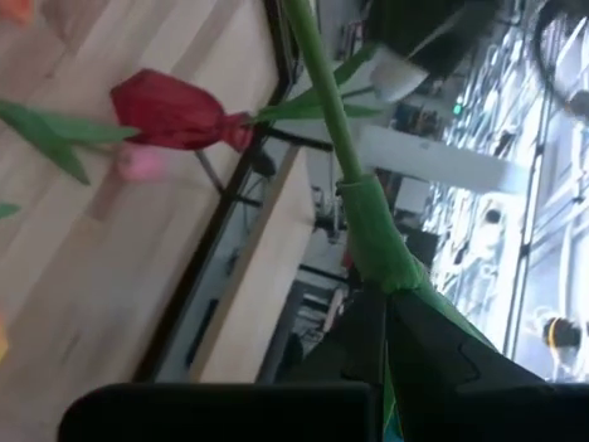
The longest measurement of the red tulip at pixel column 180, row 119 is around 11.4 centimetres.
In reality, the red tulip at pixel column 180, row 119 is 5.9 centimetres wide.
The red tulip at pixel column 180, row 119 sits 35.5 centimetres from the camera.
